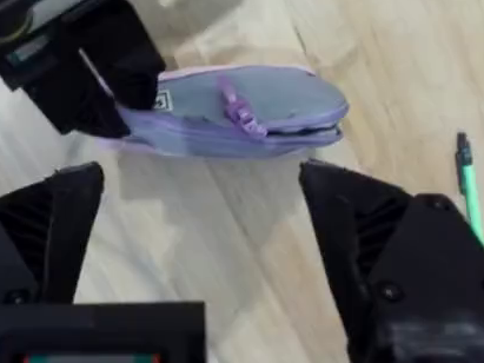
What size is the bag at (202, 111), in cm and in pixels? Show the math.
Actual size ≈ 17.4 cm
Opposite edges: (118, 111), (346, 111)
Size in pixels = 346 - 118 = 228 px
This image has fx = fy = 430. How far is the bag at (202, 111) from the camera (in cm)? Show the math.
Depth = focal length * actual size / size in pixels = 430 * 17.4 / 228 = 32.8 cm
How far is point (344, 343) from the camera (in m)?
0.472
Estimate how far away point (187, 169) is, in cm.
42.9
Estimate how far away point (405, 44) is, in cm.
41.6
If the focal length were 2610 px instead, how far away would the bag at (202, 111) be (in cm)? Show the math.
Depth = focal length * actual size / size in pixels = 2610 * 17.4 / 228 = 199.2 cm
